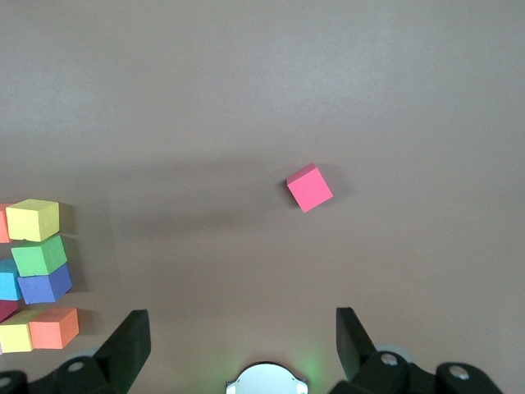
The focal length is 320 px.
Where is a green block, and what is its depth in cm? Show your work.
Location: (35, 258)
Endpoints: (36, 242), (43, 274)
Size in pixels = sqrt((43 - 36)^2 + (274 - 242)^2) = 33 px
Real size: about 6.4 cm
Depth = focal length * real size / size in pixels = 320 * 6.4 / 33 = 62.1 cm
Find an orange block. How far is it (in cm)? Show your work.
Location: (53, 328)
Endpoints: (54, 308), (54, 348)
Size in pixels = 348 - 308 = 40 px
Real size: about 8.1 cm
Depth = focal length * real size / size in pixels = 320 * 8.1 / 40 = 64.8 cm
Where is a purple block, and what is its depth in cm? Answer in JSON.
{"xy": [43, 287], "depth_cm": 61.2}
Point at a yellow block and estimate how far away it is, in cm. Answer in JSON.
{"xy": [34, 221], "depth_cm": 56.9}
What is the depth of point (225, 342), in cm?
70.8
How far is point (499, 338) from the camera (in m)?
0.68
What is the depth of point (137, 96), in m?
0.58
